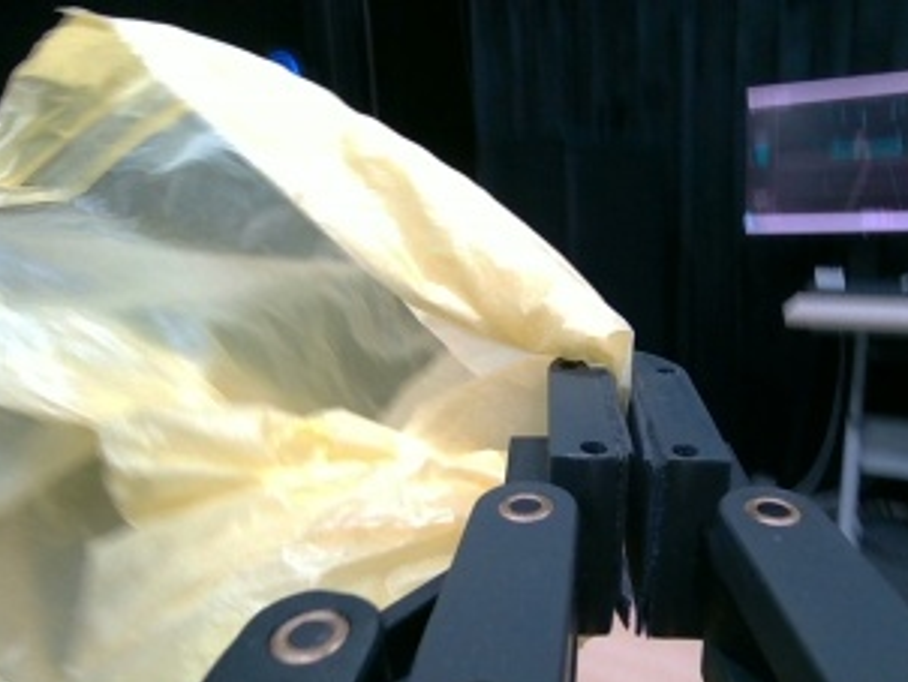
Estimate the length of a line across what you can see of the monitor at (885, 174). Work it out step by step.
Physical size ≈ 36.7 cm
Opposite edges: (883, 73), (887, 229)
Size in pixels = √((887 − 883)² + (229 − 73)²) = 156 px
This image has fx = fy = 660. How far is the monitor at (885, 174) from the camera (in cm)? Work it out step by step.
Depth = focal length × physical size ÷ size in pixels = 660 × 36.7 ÷ 156 = 155.3 cm
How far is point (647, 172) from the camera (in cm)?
186.8
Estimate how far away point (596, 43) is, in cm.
210.9
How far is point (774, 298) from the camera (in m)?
1.995
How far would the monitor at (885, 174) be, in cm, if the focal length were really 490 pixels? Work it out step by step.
Depth = focal length × physical size ÷ size in pixels = 490 × 36.7 ÷ 156 = 115.3 cm
